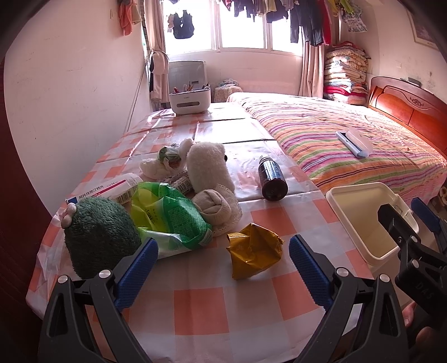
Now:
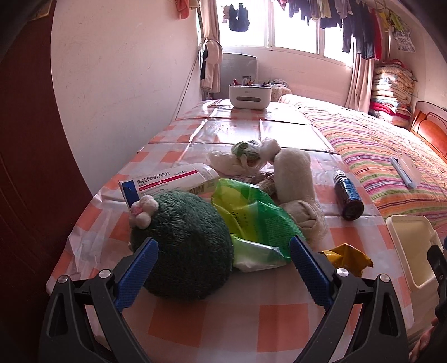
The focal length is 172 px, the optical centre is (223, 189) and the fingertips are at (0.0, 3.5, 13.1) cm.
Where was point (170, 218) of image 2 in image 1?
[82, 216]
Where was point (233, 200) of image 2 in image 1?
[147, 199]
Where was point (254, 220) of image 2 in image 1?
[161, 213]
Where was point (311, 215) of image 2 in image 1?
[215, 201]
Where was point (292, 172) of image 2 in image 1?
[199, 165]
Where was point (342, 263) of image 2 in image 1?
[249, 243]
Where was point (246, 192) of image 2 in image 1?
[156, 191]
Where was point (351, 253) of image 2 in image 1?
[258, 232]
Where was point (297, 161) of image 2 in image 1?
[204, 154]
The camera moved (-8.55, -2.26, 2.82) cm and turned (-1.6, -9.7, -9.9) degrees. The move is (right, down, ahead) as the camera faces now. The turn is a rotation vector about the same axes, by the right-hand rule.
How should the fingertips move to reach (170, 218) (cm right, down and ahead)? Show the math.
In image 1: (82, 216)
Lens distortion: too large to triangulate
Depth by eye ≈ 13.1 cm
Right of the camera ≈ -4.2 cm
Down from the camera ≈ 2.3 cm
From the fingertips = (right, down, depth) − fingertips = (-4.2, 2.3, 13.1) − (0.0, 3.5, 13.1) = (-4.2, -1.2, 0.0) cm
Between the fingers? maybe
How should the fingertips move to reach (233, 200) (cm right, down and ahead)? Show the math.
In image 1: (147, 199)
Lens distortion: too large to triangulate
Depth by eye ≈ 22.4 cm
Right of the camera = (x − centre x) × depth ÷ focal length = (233 − 223) × 22.4 ÷ 172 = 1.3 cm
Down from the camera = (y − centre y) × depth ÷ focal length = (200 − 189) × 22.4 ÷ 172 = 1.4 cm
From the fingertips = (right, down, depth) − fingertips = (1.3, 1.4, 22.4) − (0.0, 3.5, 13.1) = (1.3, -2.1, 9.3) cm
Between the fingers? no
